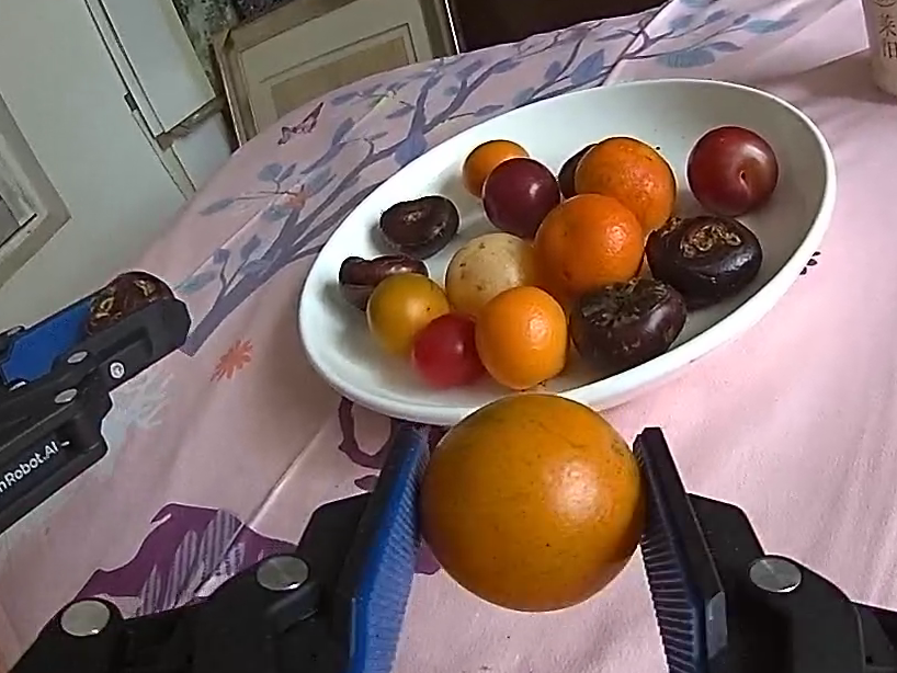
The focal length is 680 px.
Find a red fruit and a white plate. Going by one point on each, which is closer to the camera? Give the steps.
Red fruit: at (731, 170), depth ~ 28.1 cm
White plate: at (670, 115), depth ~ 37.4 cm
Depths: 28.1 < 37.4
Closer: red fruit
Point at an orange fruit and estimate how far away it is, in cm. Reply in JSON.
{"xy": [530, 497], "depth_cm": 9.5}
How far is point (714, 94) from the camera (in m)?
0.35
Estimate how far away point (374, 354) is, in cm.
29.9
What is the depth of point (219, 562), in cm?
24.3
